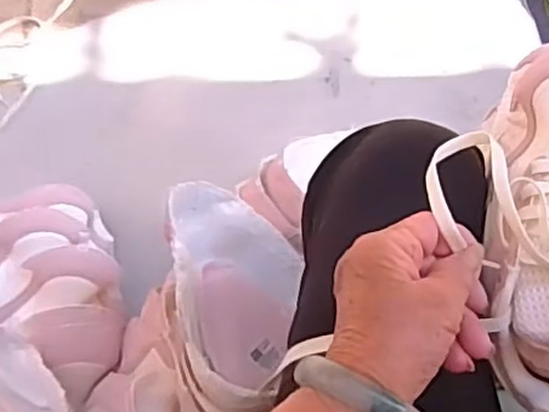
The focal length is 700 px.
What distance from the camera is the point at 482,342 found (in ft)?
1.109

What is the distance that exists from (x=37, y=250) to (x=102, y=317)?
101 millimetres

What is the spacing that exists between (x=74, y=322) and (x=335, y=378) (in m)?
0.476

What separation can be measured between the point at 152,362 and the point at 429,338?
1.433ft

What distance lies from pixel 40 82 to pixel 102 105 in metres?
0.085

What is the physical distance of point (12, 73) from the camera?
0.968 m

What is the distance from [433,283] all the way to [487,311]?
0.059m

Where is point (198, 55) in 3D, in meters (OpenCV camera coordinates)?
(-0.088, -0.191, 0.920)

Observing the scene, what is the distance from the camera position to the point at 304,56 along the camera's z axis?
881mm

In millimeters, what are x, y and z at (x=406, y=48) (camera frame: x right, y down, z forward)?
(169, -202, 871)

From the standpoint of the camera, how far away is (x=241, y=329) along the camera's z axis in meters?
0.632

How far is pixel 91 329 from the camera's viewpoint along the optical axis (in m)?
0.729

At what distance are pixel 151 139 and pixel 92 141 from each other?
0.231 feet

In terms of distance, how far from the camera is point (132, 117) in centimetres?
93.0

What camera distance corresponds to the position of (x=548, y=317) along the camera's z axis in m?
0.354

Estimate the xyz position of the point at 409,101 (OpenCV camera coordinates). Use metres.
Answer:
(0.172, -0.132, 0.865)

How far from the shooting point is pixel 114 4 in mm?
981

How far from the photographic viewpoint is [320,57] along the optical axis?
0.878 m
